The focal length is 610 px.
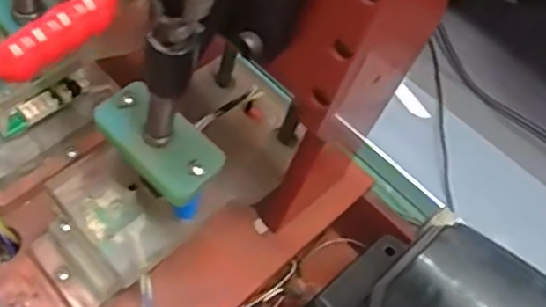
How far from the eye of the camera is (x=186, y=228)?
313mm

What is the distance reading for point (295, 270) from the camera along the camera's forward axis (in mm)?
391

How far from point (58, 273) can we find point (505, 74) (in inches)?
18.83

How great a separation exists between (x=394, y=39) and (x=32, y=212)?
0.217m

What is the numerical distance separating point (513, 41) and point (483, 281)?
0.410m

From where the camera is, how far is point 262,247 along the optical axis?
1.174 ft

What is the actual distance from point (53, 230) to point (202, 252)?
85 millimetres

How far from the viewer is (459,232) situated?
0.322 m

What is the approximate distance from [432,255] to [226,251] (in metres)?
0.109

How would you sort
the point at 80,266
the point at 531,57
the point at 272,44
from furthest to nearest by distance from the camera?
the point at 531,57, the point at 80,266, the point at 272,44

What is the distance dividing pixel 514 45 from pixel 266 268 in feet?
1.375

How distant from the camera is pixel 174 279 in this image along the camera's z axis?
1.118 feet

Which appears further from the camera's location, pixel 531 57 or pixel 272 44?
pixel 531 57

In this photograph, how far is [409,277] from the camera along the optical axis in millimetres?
309

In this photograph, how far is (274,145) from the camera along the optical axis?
341mm

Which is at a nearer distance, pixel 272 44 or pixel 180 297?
pixel 272 44

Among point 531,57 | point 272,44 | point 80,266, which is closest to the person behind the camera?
point 272,44

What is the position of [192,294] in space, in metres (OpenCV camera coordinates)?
(-0.045, 0.076, 0.338)

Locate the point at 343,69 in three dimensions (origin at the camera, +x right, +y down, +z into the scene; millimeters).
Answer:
(24, -30, 225)

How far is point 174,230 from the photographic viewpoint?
31.0 cm

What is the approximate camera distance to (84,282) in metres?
0.310

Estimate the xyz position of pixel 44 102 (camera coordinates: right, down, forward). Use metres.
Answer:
(-0.133, -0.029, 0.340)
